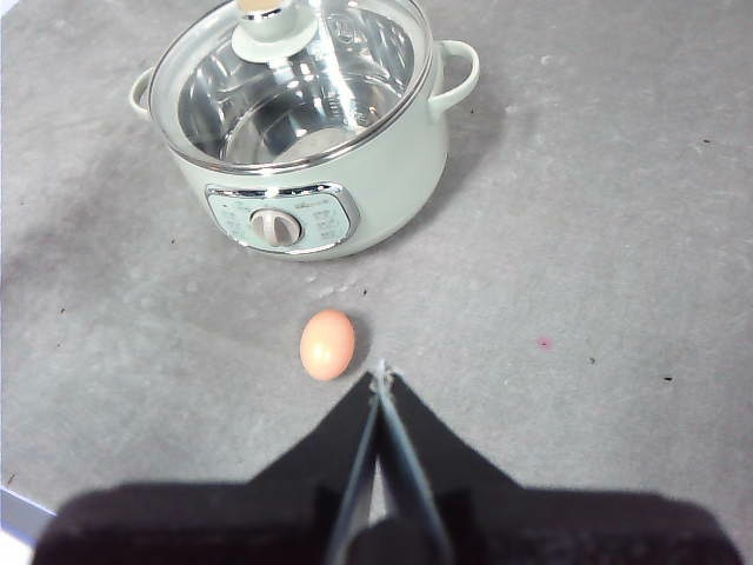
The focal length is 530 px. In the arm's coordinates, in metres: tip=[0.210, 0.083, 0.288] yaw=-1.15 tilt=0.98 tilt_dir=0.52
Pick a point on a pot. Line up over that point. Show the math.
Pot: pixel (388, 175)
Where the gripper would land: (441, 547)
Error right in the picture ~ -0.022 m
Error up in the picture ~ 0.249 m
Picture right, in the arm's axes = (cos(yaw), sin(yaw)) = (cos(-1.15), sin(-1.15)) = (0.408, -0.913)
Picture up, in the arm's axes = (-sin(yaw), cos(yaw)) = (0.913, 0.408)
Move = error right * picture right + error up * picture up = -0.022 * (0.408, -0.913) + 0.249 * (0.913, 0.408) = (0.218, 0.122) m
New position = tip + move = (0.210, 0.083) + (0.218, 0.122) = (0.428, 0.205) m
Length of the move = sqrt(0.218**2 + 0.122**2) = 0.250 m
Lined up already (within 0.02 m)? 0.250 >= 0.02, so no
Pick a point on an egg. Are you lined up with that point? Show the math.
Egg: pixel (326, 344)
Where the gripper would land: (441, 547)
Error right in the picture ~ -0.079 m
Error up in the picture ~ 0.137 m
Picture right, in the arm's axes = (cos(yaw), sin(yaw)) = (cos(-1.15), sin(-1.15)) = (0.408, -0.913)
Picture up, in the arm's axes = (-sin(yaw), cos(yaw)) = (0.913, 0.408)
Move = error right * picture right + error up * picture up = -0.079 * (0.408, -0.913) + 0.137 * (0.913, 0.408) = (0.093, 0.128) m
New position = tip + move = (0.210, 0.083) + (0.093, 0.128) = (0.303, 0.211) m
Length of the move = sqrt(0.093**2 + 0.128**2) = 0.158 m
Lined up (within 0.02 m)? 0.158 >= 0.02, so no
